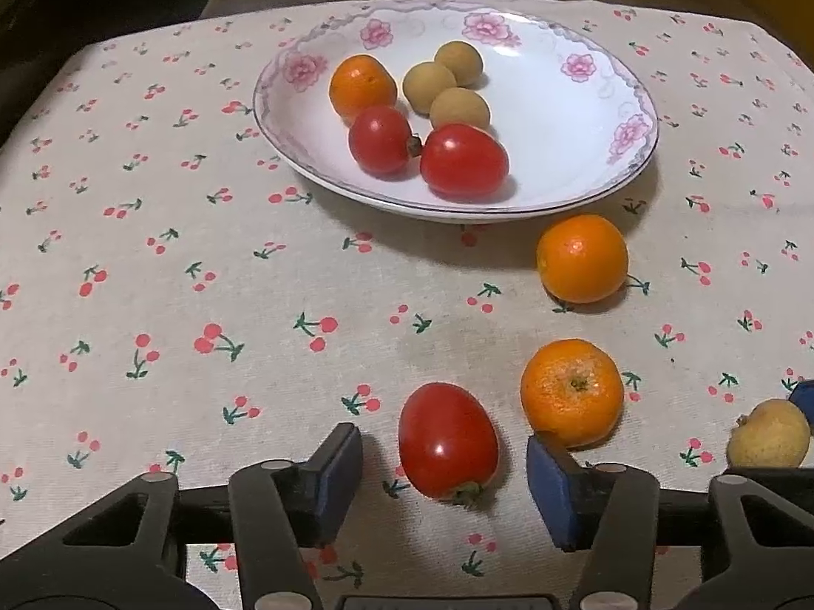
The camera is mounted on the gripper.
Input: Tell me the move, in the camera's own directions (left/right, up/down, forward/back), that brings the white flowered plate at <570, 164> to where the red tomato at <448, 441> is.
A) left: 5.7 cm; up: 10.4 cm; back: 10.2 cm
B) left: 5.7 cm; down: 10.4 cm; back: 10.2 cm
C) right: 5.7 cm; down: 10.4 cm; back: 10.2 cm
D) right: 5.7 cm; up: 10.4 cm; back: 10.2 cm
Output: B)
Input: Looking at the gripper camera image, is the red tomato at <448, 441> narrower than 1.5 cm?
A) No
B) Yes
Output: A)
